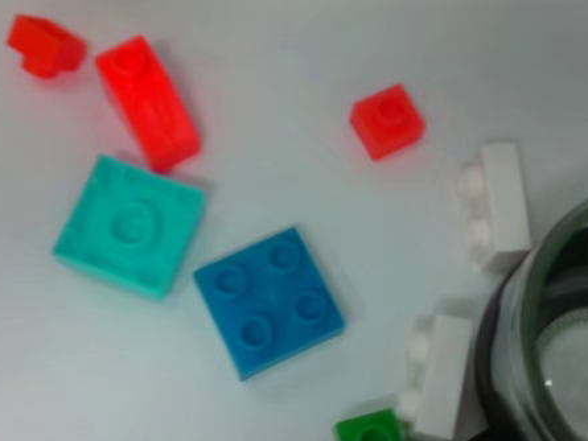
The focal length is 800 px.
Could you tell me the width of the red block at column 134, row 77?
1.6 cm
what length is the red block at column 134, row 77
Options: 1.7 cm | 3.7 cm | 2.5 cm | 5.5 cm
3.7 cm
Compute the depth of the red block at column 134, row 77 in camera coordinates.
Options: 34.8 cm | 23.2 cm
23.2 cm
